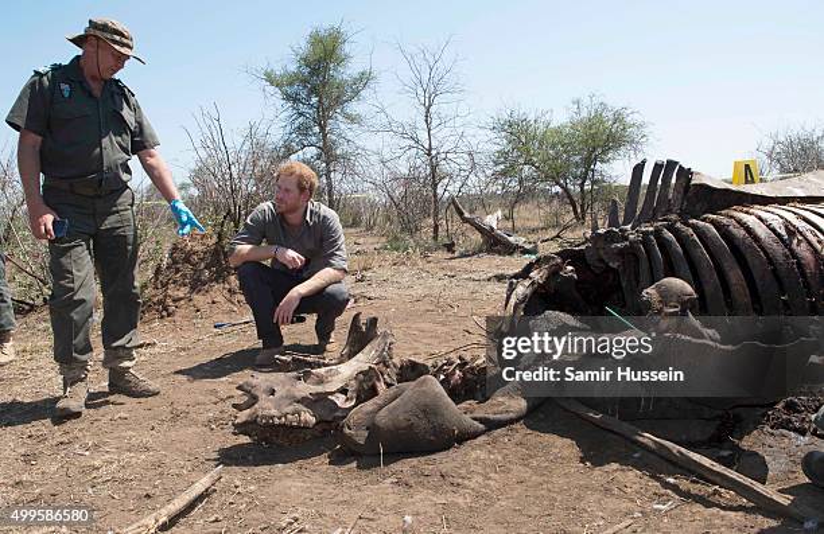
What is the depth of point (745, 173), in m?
7.879
